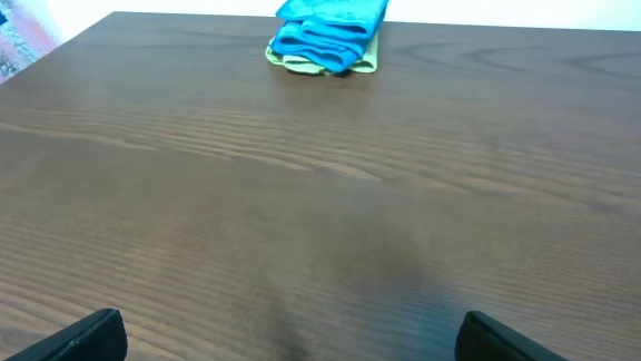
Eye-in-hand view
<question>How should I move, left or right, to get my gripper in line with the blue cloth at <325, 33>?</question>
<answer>right</answer>
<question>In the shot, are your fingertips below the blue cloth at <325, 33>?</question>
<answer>yes</answer>
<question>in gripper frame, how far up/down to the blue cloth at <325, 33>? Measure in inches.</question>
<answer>up 2.5 inches</answer>
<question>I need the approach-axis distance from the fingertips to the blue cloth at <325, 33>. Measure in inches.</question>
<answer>15.3 inches</answer>
